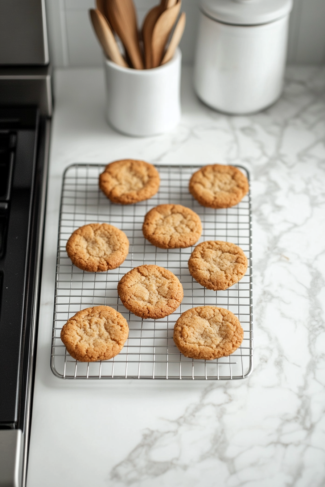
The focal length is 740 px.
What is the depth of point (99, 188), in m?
1.010
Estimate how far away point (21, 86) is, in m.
1.047
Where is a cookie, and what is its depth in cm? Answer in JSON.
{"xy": [207, 332], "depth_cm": 87.3}
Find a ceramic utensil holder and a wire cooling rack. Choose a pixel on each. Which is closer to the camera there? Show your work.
Ceramic utensil holder: at (144, 97), depth ≈ 102.2 cm
Wire cooling rack: at (102, 285), depth ≈ 92.8 cm
Depths: 92.8 < 102.2
Closer to the camera: wire cooling rack
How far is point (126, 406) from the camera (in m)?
0.850
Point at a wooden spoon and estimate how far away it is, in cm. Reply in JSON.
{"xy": [149, 33], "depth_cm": 100.3}
